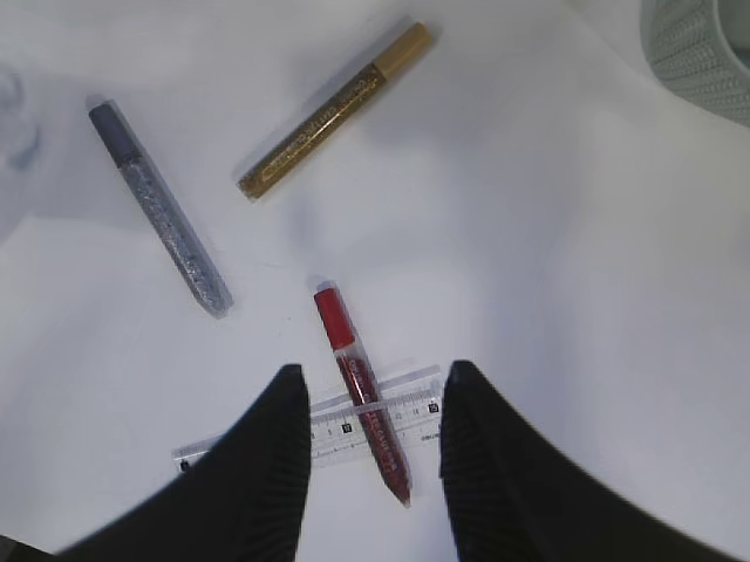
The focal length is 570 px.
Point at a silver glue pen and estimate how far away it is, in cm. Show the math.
Location: (165, 216)
Opposite edges: (99, 105), (224, 314)
Apparent span = √((224 − 99)² + (314 − 105)²) = 244 px
Physical span ≈ 13.1 cm
Distance from the camera = focal length × physical span ÷ apparent span = 570 × 13.1 ÷ 244 = 30.6 cm
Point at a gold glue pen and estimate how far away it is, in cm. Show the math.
Location: (410, 46)
Opposite edges: (245, 192), (427, 30)
Apparent span = √((427 − 245)² + (192 − 30)²) = 244 px
Physical span ≈ 12.9 cm
Distance from the camera = focal length × physical span ÷ apparent span = 570 × 12.9 ÷ 244 = 30.1 cm
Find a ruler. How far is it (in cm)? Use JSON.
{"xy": [413, 395], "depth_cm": 32.5}
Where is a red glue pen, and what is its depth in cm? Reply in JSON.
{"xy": [349, 356], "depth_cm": 32.1}
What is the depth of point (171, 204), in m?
0.32
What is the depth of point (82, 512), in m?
0.35
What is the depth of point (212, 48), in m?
0.32
